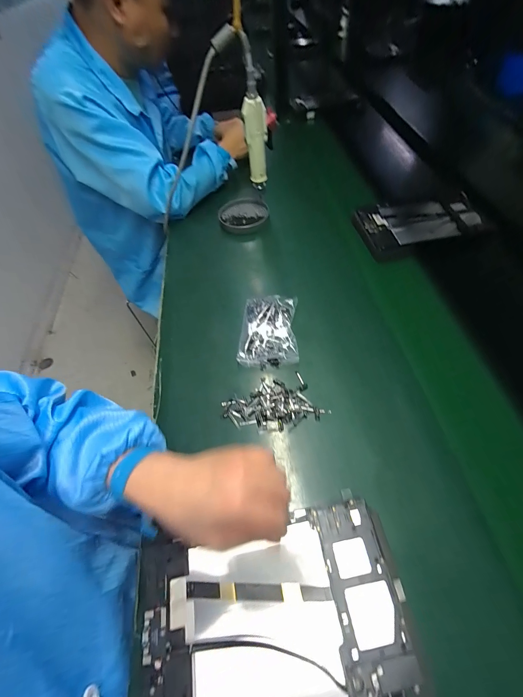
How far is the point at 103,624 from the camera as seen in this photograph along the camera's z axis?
26.3 centimetres

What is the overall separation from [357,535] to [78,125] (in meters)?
0.826

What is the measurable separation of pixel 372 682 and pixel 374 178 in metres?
1.420

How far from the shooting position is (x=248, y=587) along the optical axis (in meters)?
0.292

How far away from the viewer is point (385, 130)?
111.6cm

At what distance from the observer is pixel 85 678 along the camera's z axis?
25.1cm

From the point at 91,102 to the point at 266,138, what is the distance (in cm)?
33.9

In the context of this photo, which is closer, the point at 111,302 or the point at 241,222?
the point at 241,222

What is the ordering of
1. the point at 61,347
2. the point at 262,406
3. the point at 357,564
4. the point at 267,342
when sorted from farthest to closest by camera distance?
the point at 61,347 → the point at 267,342 → the point at 262,406 → the point at 357,564

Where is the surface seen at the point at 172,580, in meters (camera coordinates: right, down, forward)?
(-0.090, 0.236, 0.297)

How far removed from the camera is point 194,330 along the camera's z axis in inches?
21.23

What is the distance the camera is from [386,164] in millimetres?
1167

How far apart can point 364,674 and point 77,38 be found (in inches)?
40.32

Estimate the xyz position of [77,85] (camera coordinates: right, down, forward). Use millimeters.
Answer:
(-347, -495, 573)

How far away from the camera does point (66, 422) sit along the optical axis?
1.062 ft

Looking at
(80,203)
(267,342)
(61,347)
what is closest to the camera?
(267,342)

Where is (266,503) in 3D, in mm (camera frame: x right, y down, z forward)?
(5, 128, 240)

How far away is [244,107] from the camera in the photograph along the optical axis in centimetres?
54.4

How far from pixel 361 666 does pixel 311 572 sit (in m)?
0.075

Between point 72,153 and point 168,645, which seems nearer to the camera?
point 168,645

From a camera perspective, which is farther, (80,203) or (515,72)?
(515,72)

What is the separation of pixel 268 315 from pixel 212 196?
423 mm

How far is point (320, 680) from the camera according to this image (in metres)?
0.300
